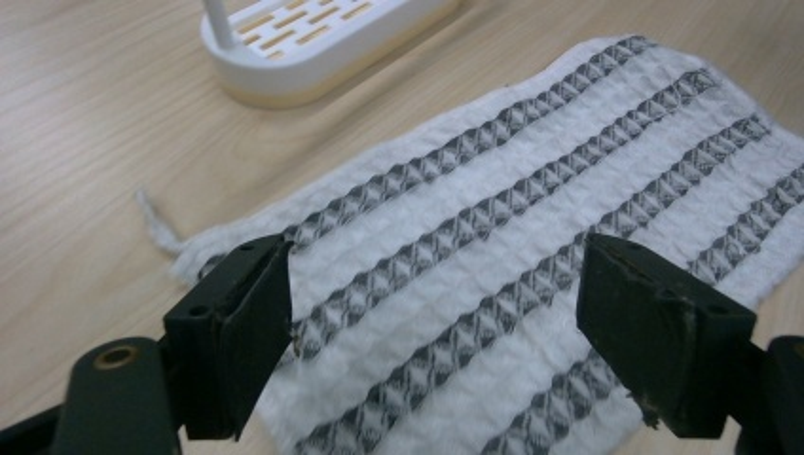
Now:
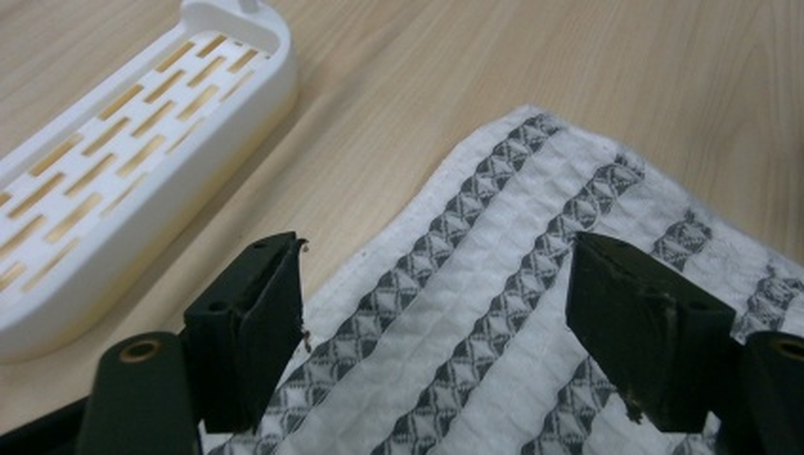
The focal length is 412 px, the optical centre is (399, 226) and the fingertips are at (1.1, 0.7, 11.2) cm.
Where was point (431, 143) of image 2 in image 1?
[554, 48]
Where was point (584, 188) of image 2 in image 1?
[671, 86]
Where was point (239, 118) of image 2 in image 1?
out of view
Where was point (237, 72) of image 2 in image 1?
out of view
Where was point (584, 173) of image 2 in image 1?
[673, 75]
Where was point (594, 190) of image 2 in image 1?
[679, 88]
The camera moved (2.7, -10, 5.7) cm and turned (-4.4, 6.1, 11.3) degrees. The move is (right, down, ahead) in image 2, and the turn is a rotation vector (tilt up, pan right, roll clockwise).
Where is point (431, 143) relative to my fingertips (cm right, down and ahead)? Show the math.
In image 1: (554, 48)
Lens distortion: small
With the camera's turn undone = (554, 48) rotated by (4.4, -6.1, -11.3) degrees = (470, -8)
Parallax in y = -8 - 143 = -151 px
Pixels from centre = -8 - 226 = -234 px
Depth = (focal length · move down - pixels from centre · move ahead) / parallax = (412 · (-10) - (-234) · 5.7) / (-151) = (-4120 - (-1333.8)) / (-151) = -2786.2 / (-151) = 18.5 cm
Right of the camera = (x - centre x) · depth / focal length = (431 - 399) · 18.5 / 412 = 1.4 cm
Down from the camera = (y - centre y) · depth / focal length = (143 - 226) · 18.5 / 412 = -3.7 cm
Offset = (right, down, depth) - fingertips = (1.4, -3.7, 18.5) - (1.1, 0.7, 11.2) = (0.3, -4.4, 7.3) cm
Would the fingertips close on that exact spot? no
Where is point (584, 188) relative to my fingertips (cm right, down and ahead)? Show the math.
In image 1: (671, 86)
Lens distortion: small
With the camera's turn undone = (671, 86) rotated by (4.4, -6.1, -11.3) degrees = (586, 14)
Parallax in y = 14 - 188 = -174 px
Pixels from centre = 14 - 226 = -212 px
Depth = (focal length · move down - pixels from centre · move ahead) / parallax = (412 · (-10) - (-212) · 5.7) / (-174) = (-4120 - (-1208.4)) / (-174) = -2911.6 / (-174) = 16.7 cm
Right of the camera = (x - centre x) · depth / focal length = (584 - 399) · 16.7 / 412 = 7.5 cm
Down from the camera = (y - centre y) · depth / focal length = (188 - 226) · 16.7 / 412 = -1.5 cm
Offset = (right, down, depth) - fingertips = (7.5, -1.5, 16.7) - (1.1, 0.7, 11.2) = (6.4, -2.2, 5.5) cm
Would the fingertips close on that exact spot? no
